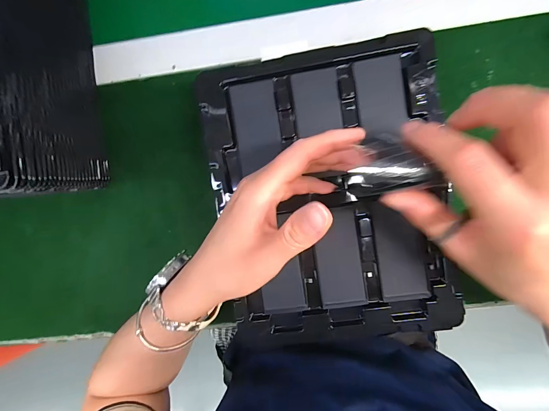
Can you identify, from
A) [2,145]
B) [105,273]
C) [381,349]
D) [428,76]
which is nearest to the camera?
[2,145]

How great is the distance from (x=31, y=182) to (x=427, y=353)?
0.43 m

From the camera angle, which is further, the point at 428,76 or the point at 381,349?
the point at 381,349

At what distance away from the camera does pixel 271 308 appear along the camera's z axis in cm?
29.1

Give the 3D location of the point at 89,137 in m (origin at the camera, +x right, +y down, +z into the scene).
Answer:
(-0.199, -0.073, 0.308)

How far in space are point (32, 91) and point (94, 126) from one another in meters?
0.07

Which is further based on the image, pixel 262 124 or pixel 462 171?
pixel 262 124

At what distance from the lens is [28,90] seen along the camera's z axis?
0.24m

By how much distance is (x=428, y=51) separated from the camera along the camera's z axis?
252 millimetres

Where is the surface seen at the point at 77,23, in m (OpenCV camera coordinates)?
(-0.205, -0.190, 0.299)

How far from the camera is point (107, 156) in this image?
33.1cm

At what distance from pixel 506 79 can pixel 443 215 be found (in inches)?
9.09

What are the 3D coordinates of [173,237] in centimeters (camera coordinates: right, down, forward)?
(-12.0, 3.8, 34.1)

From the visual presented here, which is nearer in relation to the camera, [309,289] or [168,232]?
[309,289]

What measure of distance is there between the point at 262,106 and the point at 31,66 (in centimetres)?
20.1

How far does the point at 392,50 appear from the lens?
258mm

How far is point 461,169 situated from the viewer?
147 millimetres

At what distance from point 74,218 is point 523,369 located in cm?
70.5

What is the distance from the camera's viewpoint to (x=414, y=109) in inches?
10.16

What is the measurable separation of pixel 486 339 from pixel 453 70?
46.9 cm

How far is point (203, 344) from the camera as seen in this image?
499 millimetres

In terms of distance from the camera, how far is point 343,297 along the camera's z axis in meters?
0.28

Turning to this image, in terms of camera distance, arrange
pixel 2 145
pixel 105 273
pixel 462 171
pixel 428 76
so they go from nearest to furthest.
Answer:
1. pixel 462 171
2. pixel 2 145
3. pixel 428 76
4. pixel 105 273
